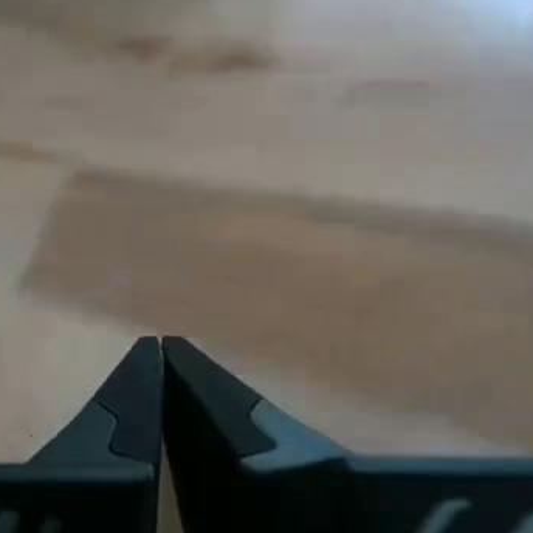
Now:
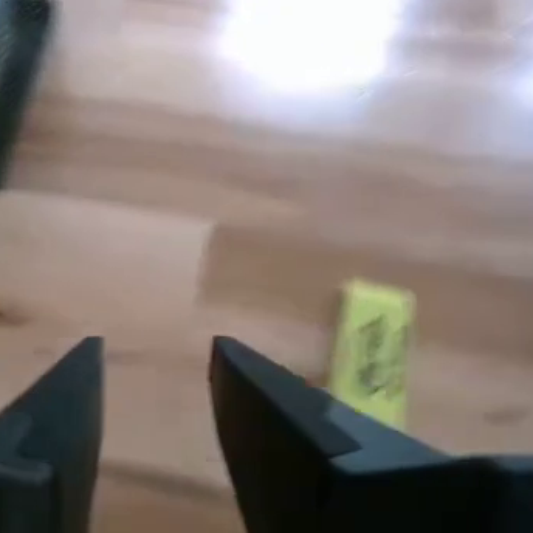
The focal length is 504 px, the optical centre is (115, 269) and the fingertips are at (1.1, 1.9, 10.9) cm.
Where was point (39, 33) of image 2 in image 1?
out of view
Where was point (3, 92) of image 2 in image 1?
out of view
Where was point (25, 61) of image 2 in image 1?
out of view
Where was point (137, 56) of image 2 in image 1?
out of view
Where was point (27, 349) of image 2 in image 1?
[271, 97]
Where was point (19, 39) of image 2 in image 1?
out of view
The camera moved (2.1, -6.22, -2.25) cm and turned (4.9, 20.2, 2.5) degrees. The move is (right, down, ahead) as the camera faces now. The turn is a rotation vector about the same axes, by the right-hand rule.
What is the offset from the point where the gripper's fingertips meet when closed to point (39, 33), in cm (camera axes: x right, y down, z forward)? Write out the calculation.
Match in image 1: out of view, so can't triangulate
Depth by eye: about 22.3 cm
Right of the camera = (x - centre x) * depth / focal length = (39 - 115) * 22.3 / 504 = -3.4 cm
Down from the camera = (y - centre y) * depth / focal length = (33 - 269) * 22.3 / 504 = -10.4 cm
From the fingertips = (right, down, depth) - fingertips = (-3.4, -10.4, 22.3) - (1.1, 1.9, 10.9) = (-4.5, -12.3, 11.4) cm
Would the fingertips close on that exact spot? no
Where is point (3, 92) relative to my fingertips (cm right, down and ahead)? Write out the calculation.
Match in image 1: out of view, so can't triangulate
Depth by eye: about 20.1 cm
Right of the camera = (x - centre x) * depth / focal length = (3 - 115) * 20.1 / 504 = -4.5 cm
Down from the camera = (y - centre y) * depth / focal length = (92 - 269) * 20.1 / 504 = -7.1 cm
From the fingertips = (right, down, depth) - fingertips = (-4.5, -7.1, 20.1) - (1.1, 1.9, 10.9) = (-5.6, -9.0, 9.2) cm
Would the fingertips close on that exact spot? no
